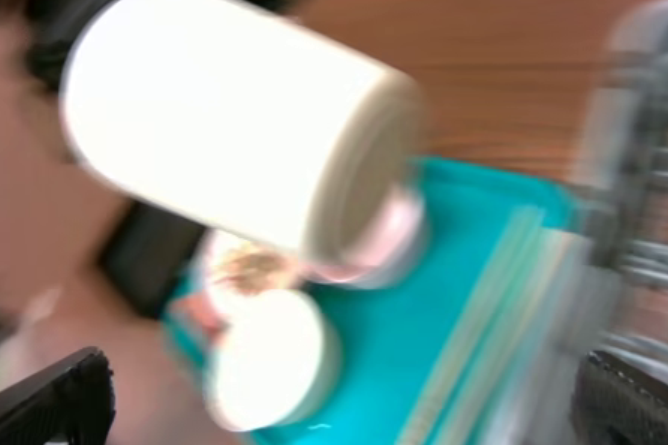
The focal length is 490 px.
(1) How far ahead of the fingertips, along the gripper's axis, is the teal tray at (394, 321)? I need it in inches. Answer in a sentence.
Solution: Along the tool axis, the teal tray sits beyond the tool tip by 10.2 inches.
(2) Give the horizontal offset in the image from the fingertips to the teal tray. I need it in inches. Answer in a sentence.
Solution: The lateral shift required before the jaws line up with the teal tray is 1.7 inches right.
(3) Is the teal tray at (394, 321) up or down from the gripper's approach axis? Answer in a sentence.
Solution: To aim directly at the teal tray at (394, 321), the end effector must shift, in its own frame, down.
